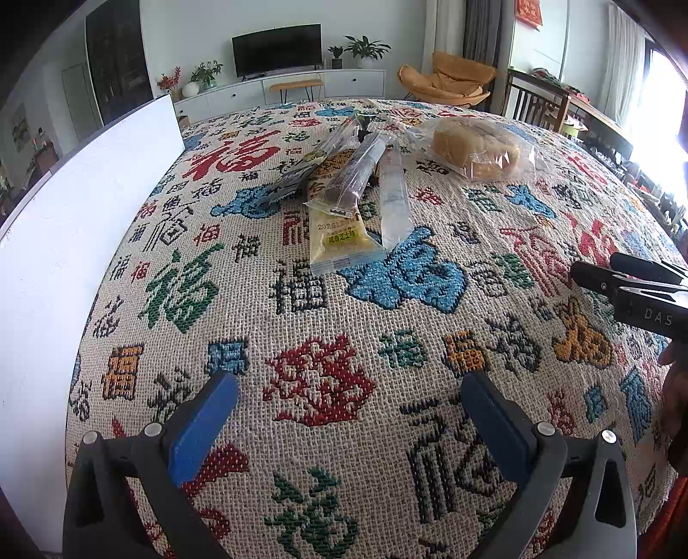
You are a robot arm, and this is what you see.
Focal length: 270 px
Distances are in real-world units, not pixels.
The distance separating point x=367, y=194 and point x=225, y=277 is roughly 4.9 inches.
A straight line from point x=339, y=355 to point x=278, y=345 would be 1.2 inches long.
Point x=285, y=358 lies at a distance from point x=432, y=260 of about 4.0 inches.
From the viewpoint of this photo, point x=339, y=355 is 4.7 inches away.
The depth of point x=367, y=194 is 7.9 inches.
